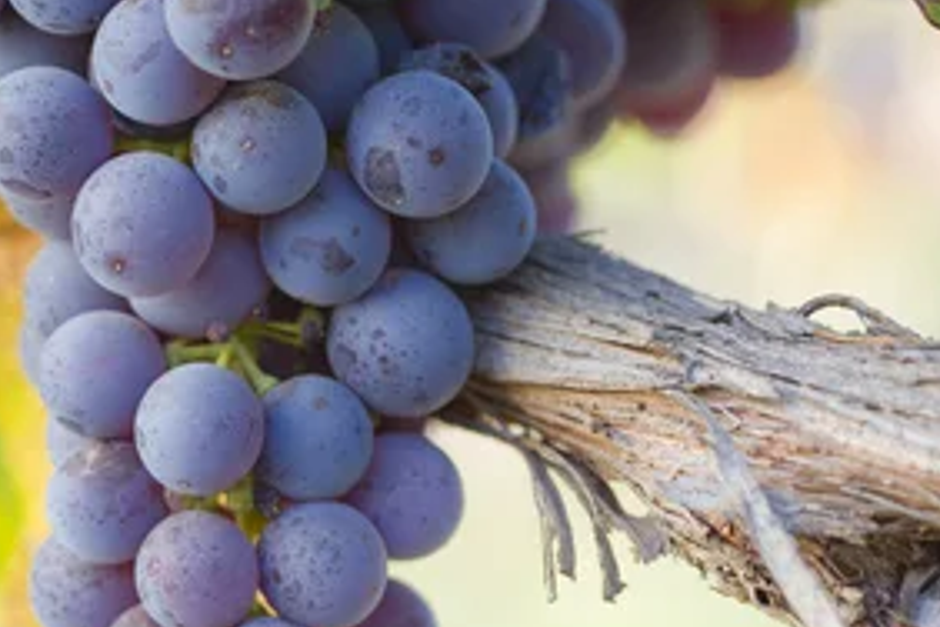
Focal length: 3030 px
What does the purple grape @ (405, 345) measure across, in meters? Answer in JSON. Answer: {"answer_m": 0.015}
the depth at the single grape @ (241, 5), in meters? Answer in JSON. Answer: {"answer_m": 0.302}
